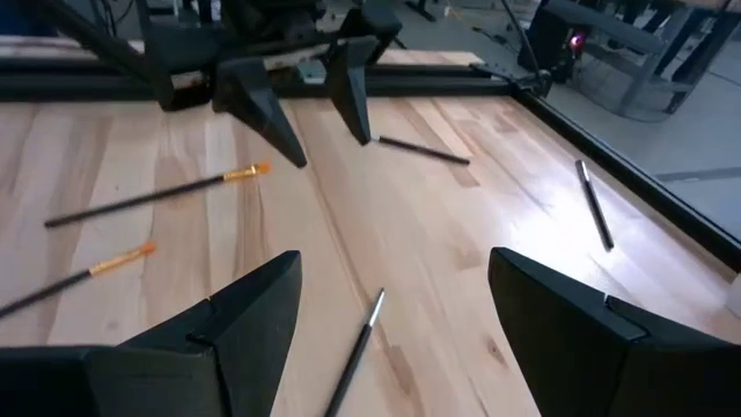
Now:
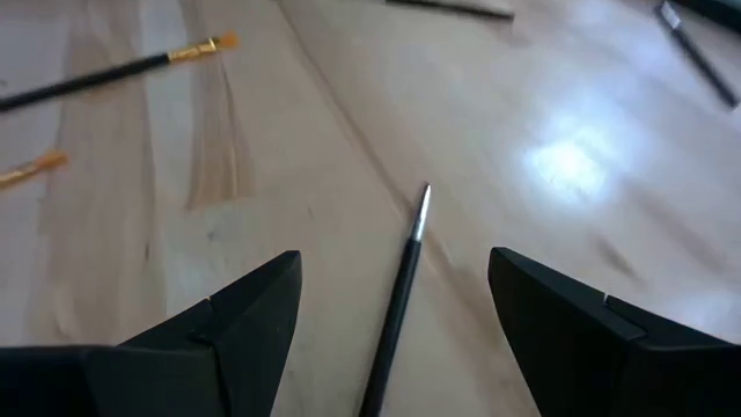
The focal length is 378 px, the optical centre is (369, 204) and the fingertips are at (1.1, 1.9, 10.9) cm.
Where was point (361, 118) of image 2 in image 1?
[347, 235]
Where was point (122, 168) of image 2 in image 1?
[190, 257]
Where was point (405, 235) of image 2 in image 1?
[363, 321]
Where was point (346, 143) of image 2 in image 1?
[334, 252]
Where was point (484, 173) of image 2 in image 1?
[423, 284]
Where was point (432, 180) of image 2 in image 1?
[387, 285]
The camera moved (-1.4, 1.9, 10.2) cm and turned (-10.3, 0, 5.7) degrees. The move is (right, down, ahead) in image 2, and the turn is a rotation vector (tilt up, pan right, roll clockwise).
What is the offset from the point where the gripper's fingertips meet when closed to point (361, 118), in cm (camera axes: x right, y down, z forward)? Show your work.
Same point in image 1: (347, 235)
Lens distortion: small
Without the rotation = (347, 235) rotated by (10.3, 0, -5.7) degrees = (347, 169)
Shift in y = 169 - 118 = 51 px
Pixels from centre = 169 - 204 = -35 px
Depth = (focal length * move down - pixels from centre * move ahead) / shift = (378 * 1.9 - (-35) * 10.2) / 51 = (718.2 - (-357)) / 51 = 1075.2 / 51 = 21.1 cm
Right of the camera = (x - centre x) * depth / focal length = (361 - 369) * 21.1 / 378 = -0.4 cm
Down from the camera = (y - centre y) * depth / focal length = (118 - 204) * 21.1 / 378 = -4.8 cm
From the fingertips = (right, down, depth) - fingertips = (-0.4, -4.8, 21.1) - (1.1, 1.9, 10.9) = (-1.5, -6.7, 10.2) cm
Between the fingers? no
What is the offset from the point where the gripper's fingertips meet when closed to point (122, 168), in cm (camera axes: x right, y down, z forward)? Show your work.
Same point in image 1: (190, 257)
Lens distortion: small
Without the rotation = (190, 257) rotated by (10.3, 0, -5.7) degrees = (195, 206)
Shift in x = 195 - 122 = 73 px
Pixels from centre = 195 - 369 = -174 px
Depth = (focal length * move right - pixels from centre * move ahead) / shift = (378 * (-1.4) - (-174) * 10.2) / 73 = (-529.2 - (-1774.8)) / 73 = 1245.6 / 73 = 17.1 cm
Right of the camera = (x - centre x) * depth / focal length = (122 - 369) * 17.1 / 378 = -11.2 cm
Down from the camera = (y - centre y) * depth / focal length = (168 - 204) * 17.1 / 378 = -1.6 cm
From the fingertips = (right, down, depth) - fingertips = (-11.2, -1.6, 17.1) - (1.1, 1.9, 10.9) = (-12.3, -3.5, 6.2) cm
Between the fingers? no
